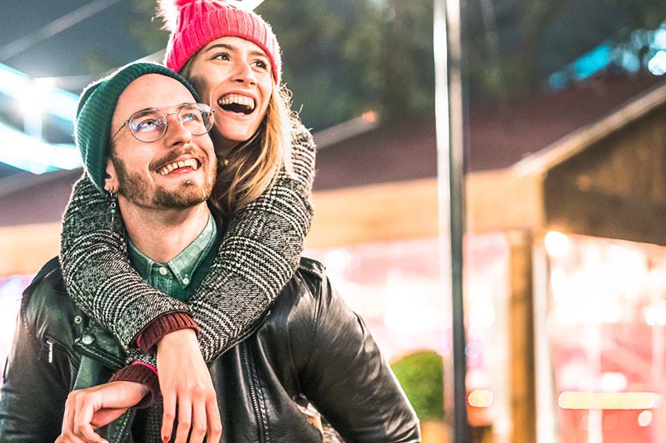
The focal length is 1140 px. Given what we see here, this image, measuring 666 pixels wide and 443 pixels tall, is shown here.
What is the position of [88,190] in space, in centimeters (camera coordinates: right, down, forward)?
(-35, -4, 160)

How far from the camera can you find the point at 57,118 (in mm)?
3110

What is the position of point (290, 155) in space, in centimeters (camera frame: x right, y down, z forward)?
(-6, -10, 164)

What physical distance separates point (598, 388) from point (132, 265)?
14.0 ft

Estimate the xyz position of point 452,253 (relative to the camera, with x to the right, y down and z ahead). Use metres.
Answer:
(0.40, 0.11, 3.85)

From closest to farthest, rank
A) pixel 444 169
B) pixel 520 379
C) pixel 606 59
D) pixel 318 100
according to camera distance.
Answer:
pixel 444 169
pixel 520 379
pixel 318 100
pixel 606 59

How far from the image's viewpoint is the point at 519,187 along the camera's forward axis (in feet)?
14.5

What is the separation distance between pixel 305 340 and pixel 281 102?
0.36 meters

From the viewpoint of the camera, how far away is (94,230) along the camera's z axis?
1549 mm

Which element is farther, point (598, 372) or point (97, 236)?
point (598, 372)

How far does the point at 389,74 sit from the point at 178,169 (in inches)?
452

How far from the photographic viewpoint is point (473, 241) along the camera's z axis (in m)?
4.94

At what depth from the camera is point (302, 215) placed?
1.61 meters

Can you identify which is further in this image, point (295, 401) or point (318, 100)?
point (318, 100)

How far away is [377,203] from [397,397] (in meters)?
2.98

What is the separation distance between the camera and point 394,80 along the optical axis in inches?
505

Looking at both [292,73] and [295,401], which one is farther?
[292,73]

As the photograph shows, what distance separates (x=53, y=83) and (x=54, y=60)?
0.38 metres

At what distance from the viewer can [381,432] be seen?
1.62 metres

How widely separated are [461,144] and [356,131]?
196 cm

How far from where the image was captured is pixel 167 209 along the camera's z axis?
60.4 inches

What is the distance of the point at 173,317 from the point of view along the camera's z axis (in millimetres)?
1428

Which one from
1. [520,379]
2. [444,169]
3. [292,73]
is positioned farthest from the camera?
[520,379]
